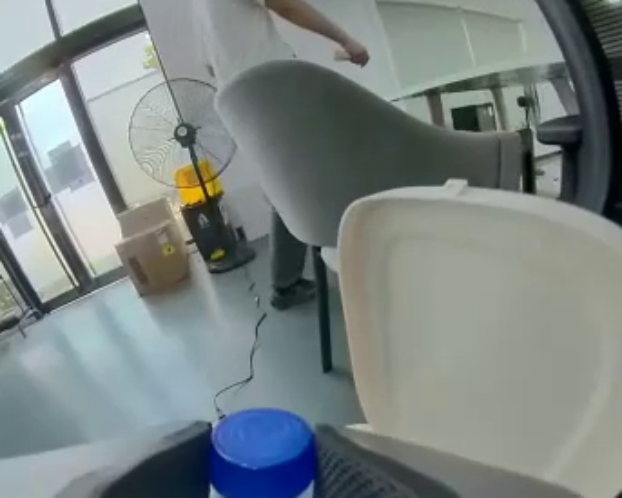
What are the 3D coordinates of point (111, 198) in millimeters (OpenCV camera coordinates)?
(-2056, -606, 2436)

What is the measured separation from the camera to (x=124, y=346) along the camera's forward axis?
4.194ft

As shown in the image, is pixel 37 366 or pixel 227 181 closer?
pixel 37 366

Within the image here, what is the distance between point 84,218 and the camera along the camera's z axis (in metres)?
2.36

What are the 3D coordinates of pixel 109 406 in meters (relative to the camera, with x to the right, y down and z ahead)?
(-0.828, 0.643, 0.828)

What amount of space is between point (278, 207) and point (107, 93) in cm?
307.0

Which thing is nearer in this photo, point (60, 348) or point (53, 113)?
point (60, 348)

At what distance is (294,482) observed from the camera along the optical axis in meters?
0.07

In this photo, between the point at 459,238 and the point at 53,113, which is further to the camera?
the point at 53,113

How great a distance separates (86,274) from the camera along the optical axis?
95.99 inches

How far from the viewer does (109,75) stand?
2196 millimetres

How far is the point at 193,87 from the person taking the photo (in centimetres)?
213.7

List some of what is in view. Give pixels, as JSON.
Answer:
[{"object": "lid", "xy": [505, 334]}]

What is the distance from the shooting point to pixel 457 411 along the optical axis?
147mm

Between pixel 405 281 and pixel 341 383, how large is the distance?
29.32 inches

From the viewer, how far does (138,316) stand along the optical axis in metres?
1.64

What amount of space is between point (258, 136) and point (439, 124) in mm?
542

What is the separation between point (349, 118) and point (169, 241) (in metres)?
2.06
